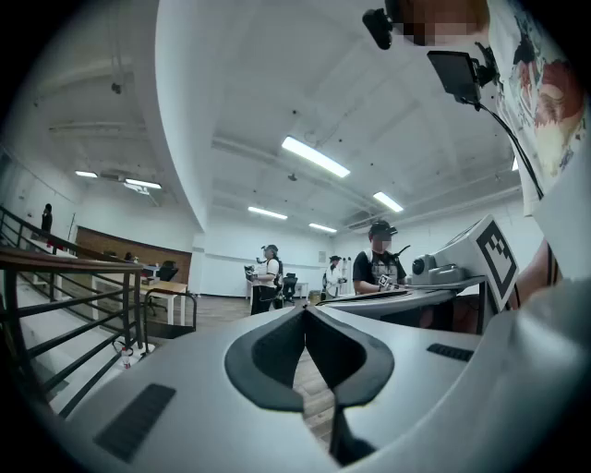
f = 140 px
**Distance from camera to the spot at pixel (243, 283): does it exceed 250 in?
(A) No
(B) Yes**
A

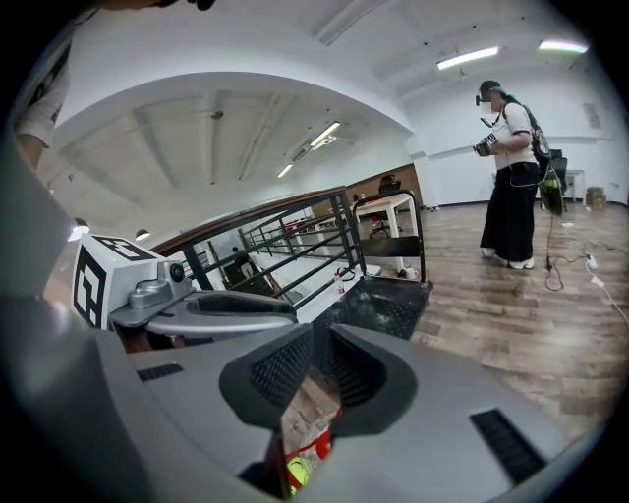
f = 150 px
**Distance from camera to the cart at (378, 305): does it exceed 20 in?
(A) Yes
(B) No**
A

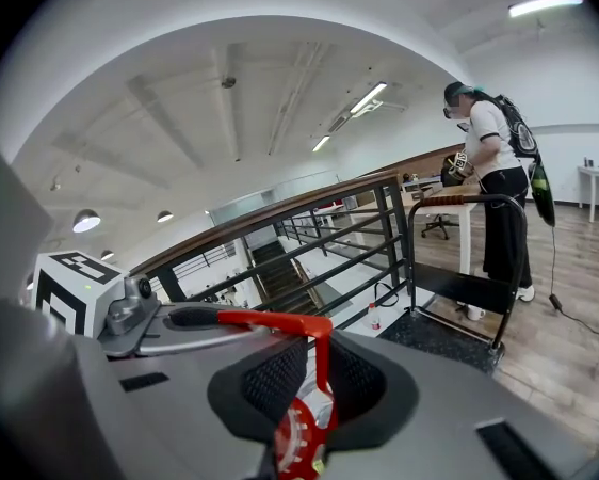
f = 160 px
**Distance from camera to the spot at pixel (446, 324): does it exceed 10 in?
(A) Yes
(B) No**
A

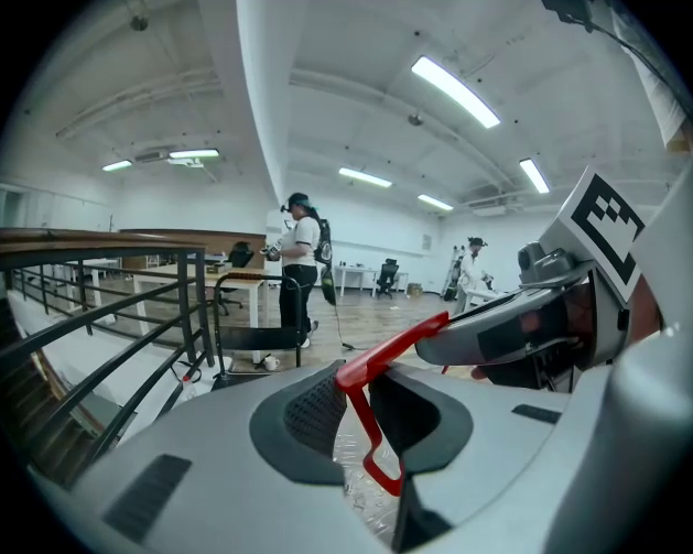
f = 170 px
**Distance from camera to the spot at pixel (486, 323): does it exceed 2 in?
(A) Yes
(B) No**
A

